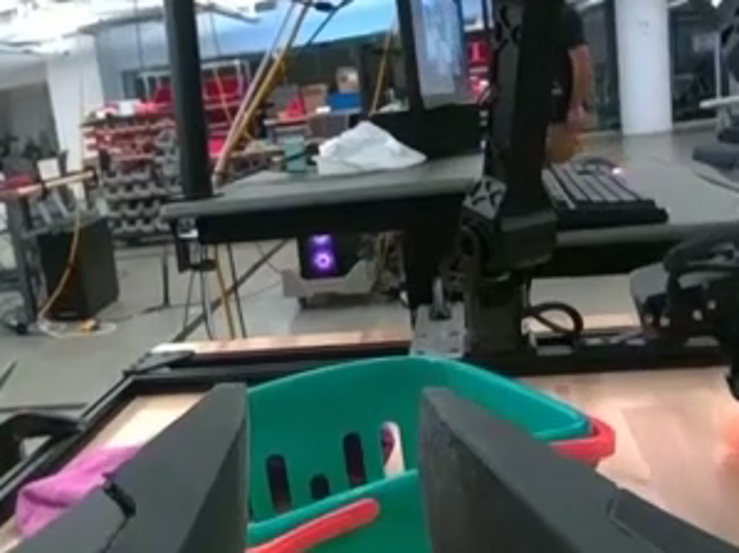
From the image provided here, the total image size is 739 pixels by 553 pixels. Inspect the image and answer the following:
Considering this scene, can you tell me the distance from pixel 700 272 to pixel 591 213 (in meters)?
0.54

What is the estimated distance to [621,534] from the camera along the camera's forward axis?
6.9cm

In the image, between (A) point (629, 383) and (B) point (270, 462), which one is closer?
(B) point (270, 462)

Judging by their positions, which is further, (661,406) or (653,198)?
(653,198)

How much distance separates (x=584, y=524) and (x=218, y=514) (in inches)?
1.31

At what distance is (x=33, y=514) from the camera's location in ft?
1.71

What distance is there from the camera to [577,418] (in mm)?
419

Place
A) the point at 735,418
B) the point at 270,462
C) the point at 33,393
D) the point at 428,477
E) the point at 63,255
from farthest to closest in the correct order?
the point at 63,255, the point at 33,393, the point at 735,418, the point at 270,462, the point at 428,477

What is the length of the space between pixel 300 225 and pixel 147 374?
40.1 cm

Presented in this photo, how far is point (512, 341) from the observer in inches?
29.72

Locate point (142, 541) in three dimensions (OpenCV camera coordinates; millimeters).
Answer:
(-18, 21, 62)

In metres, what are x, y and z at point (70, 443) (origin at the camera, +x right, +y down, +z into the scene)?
(-0.249, 0.139, 0.638)

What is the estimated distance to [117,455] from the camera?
0.59 metres

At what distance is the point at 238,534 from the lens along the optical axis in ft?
0.29

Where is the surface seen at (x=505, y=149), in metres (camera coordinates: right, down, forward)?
(0.110, -0.106, 0.685)

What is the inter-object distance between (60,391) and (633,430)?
278.8 cm

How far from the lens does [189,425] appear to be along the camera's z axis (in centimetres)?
8.8

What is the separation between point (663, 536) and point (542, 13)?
24.78 inches

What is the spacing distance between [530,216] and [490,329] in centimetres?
11.2

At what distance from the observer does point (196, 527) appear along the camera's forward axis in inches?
2.61

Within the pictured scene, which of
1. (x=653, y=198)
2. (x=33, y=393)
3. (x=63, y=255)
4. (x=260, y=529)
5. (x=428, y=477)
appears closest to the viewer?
(x=428, y=477)

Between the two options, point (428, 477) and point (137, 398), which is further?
point (137, 398)

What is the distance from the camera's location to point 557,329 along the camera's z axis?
77.5 centimetres
